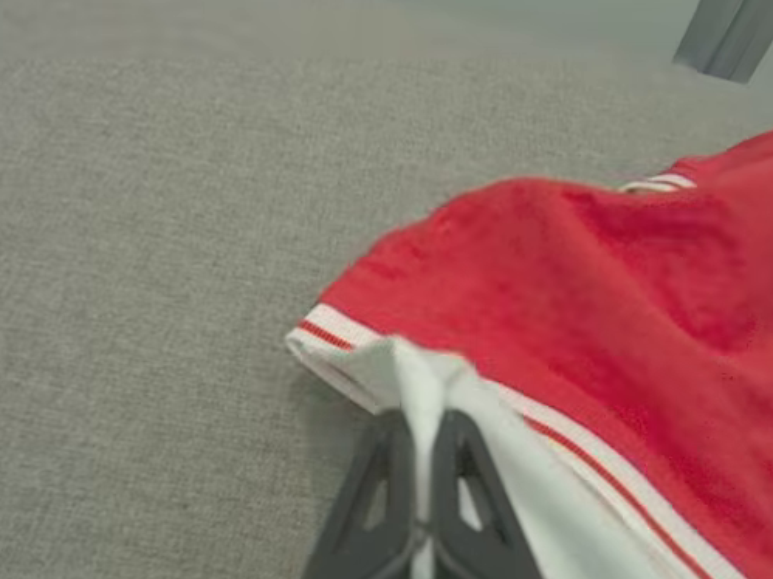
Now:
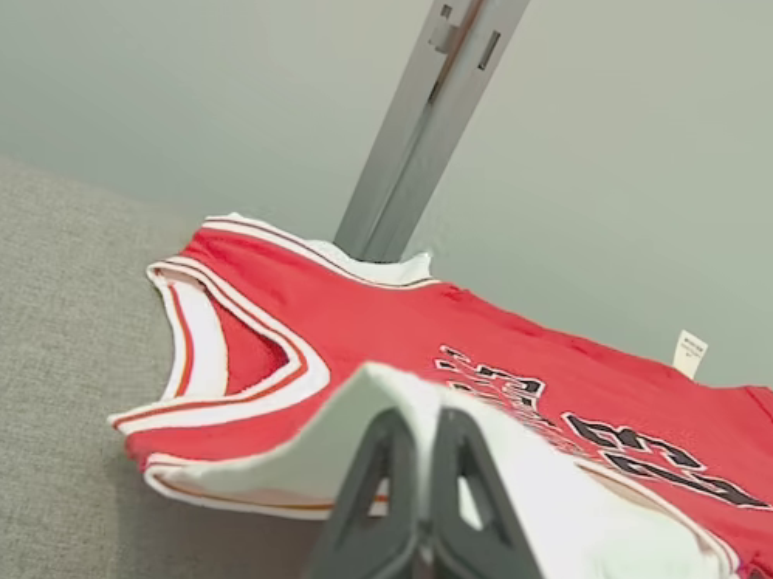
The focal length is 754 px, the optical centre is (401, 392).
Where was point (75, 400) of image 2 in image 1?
hidden
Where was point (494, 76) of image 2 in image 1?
out of view
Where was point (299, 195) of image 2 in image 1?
out of view
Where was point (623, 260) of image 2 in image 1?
out of view
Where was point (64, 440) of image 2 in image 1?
hidden
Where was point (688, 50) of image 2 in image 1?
out of view
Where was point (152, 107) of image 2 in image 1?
out of view
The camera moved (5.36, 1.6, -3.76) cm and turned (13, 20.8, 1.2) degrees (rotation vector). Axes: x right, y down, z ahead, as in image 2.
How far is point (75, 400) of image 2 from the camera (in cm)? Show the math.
Match in image 1: hidden, so can't triangulate
Depth: about 27.6 cm
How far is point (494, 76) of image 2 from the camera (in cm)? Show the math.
Match in image 1: out of view, so can't triangulate
Depth: about 71.0 cm
